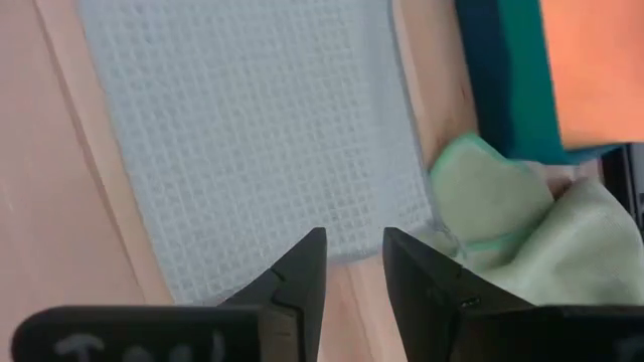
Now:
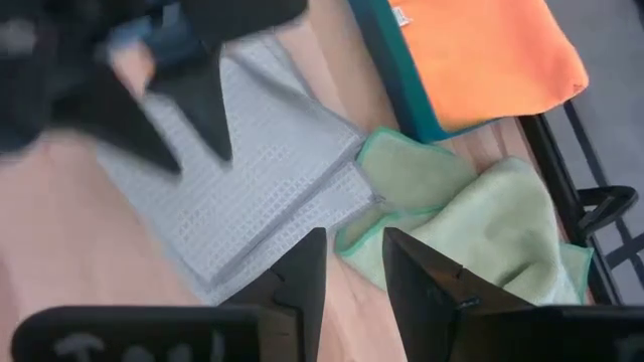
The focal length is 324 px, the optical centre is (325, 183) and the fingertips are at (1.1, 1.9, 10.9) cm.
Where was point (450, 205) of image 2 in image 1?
[530, 239]
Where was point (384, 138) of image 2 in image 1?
[468, 147]
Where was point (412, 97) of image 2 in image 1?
[523, 90]
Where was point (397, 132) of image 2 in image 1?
[484, 141]
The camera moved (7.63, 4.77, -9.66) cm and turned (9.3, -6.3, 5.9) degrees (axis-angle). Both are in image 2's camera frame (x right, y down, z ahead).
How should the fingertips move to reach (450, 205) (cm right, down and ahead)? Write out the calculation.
Match in image 1: (530, 239)
Lens distortion: small
With the camera's turn undone = (530, 239) rotated by (-9.3, 6.3, -5.9) degrees = (602, 276)
Disparity in x = 602 - 450 = 152 px
Pixels from centre = 602 - 325 = 277 px
Depth = (focal length * move right - pixels from centre * move ahead) / disparity = (324 * 7.63 - 277 * (-9.66)) / 152 = (2472.12 - (-2675.82)) / 152 = 5147.94 / 152 = 33.9 cm
Right of the camera = (x - centre x) * depth / focal length = (450 - 325) * 33.9 / 324 = 13.1 cm
Down from the camera = (y - centre y) * depth / focal length = (205 - 183) * 33.9 / 324 = 2.3 cm
Offset = (right, down, depth) - fingertips = (13.1, 2.3, 33.9) - (1.1, 1.9, 10.9) = (12.0, 0.4, 23.0) cm
If I closed now, would that point be between the fingertips? no
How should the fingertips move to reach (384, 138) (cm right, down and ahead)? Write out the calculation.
Match in image 1: (468, 147)
Lens distortion: small
With the camera's turn undone = (468, 147) rotated by (-9.3, 6.3, -5.9) degrees = (509, 182)
Disparity in x = 509 - 384 = 125 px
Pixels from centre = 509 - 325 = 184 px
Depth = (focal length * move right - pixels from centre * move ahead) / disparity = (324 * 7.63 - 184 * (-9.66)) / 125 = (2472.12 - (-1777.44)) / 125 = 4249.56 / 125 = 34.0 cm
Right of the camera = (x - centre x) * depth / focal length = (384 - 325) * 34.0 / 324 = 6.2 cm
Down from the camera = (y - centre y) * depth / focal length = (138 - 183) * 34.0 / 324 = -4.7 cm
Offset = (right, down, depth) - fingertips = (6.2, -4.7, 34.0) - (1.1, 1.9, 10.9) = (5.1, -6.6, 23.1) cm
If I closed now, would that point be between the fingertips? no
